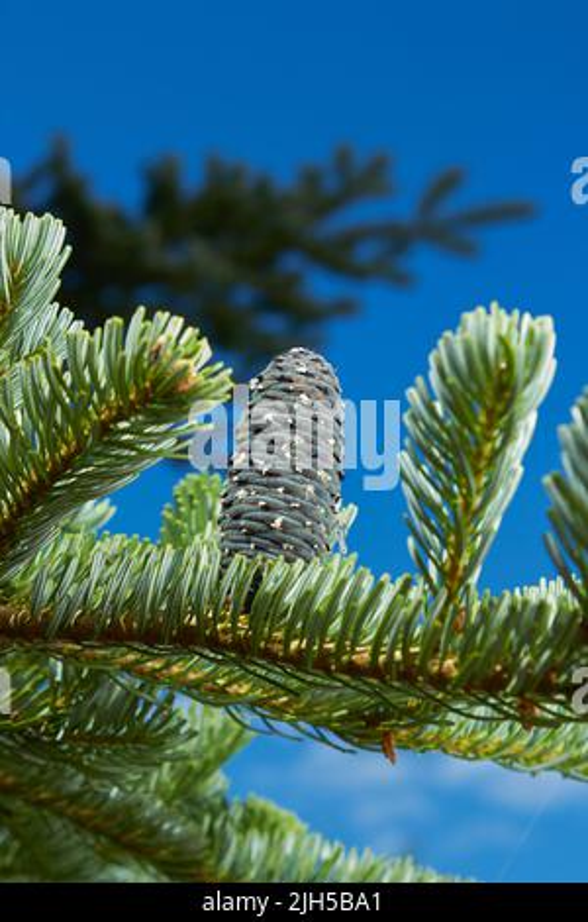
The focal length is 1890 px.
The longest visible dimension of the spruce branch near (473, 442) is 8.9 cm.
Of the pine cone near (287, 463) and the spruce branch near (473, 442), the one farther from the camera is the pine cone.
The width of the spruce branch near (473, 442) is 3.7 cm.
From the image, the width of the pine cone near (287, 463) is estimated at 4.1 cm.
